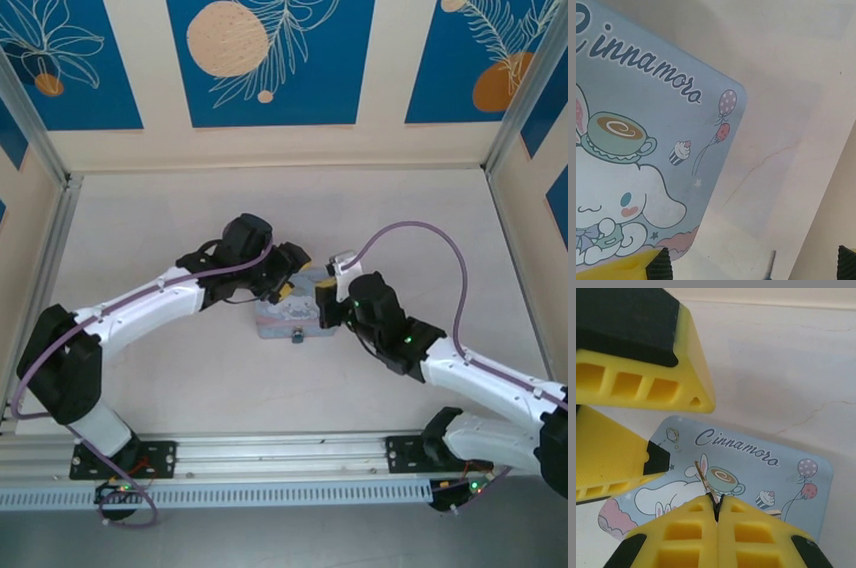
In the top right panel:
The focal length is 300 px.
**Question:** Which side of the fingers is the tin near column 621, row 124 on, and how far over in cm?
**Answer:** left 6.2

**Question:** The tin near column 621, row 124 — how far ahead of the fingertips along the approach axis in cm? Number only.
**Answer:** 6.1

